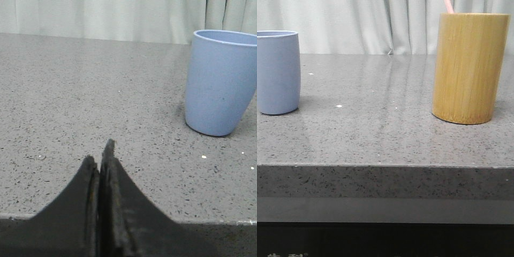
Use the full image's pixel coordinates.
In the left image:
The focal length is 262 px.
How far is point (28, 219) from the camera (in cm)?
18.3
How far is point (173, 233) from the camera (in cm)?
6.5
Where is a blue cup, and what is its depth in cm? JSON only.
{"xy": [224, 81], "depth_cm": 26.1}
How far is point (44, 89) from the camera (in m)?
0.40
